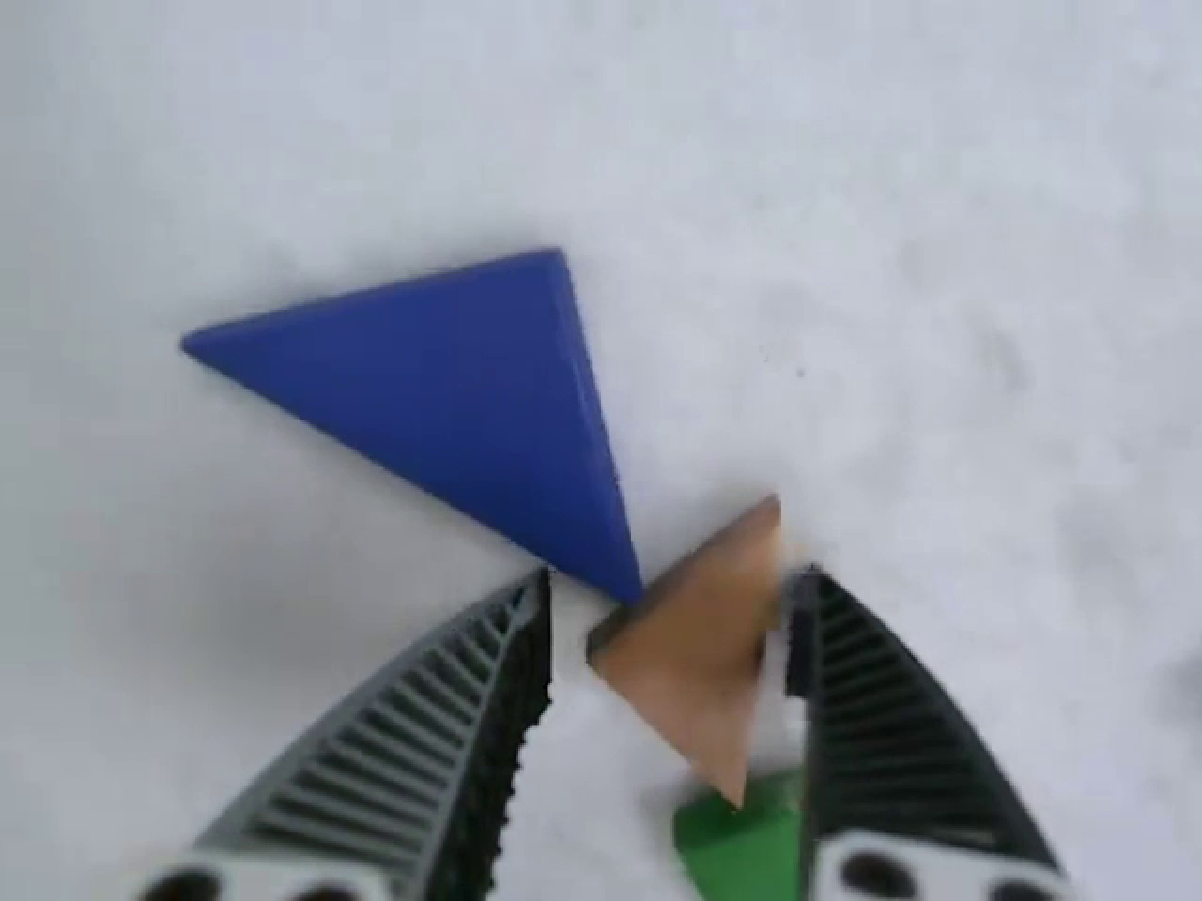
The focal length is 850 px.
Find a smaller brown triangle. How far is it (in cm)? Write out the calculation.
Location: (682, 656)
Edge pixels: (603, 623), (762, 652)
Apparent size = √((762 - 603)² + (652 - 623)²) = 162 px
Actual size ≈ 2.4 cm
Depth = focal length × actual size / apparent size = 850 × 2.4 / 162 = 12.6 cm
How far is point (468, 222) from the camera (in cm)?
10.6
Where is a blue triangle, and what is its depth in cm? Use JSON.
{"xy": [453, 376], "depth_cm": 10.8}
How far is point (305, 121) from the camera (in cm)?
10.2
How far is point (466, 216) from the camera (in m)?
0.106
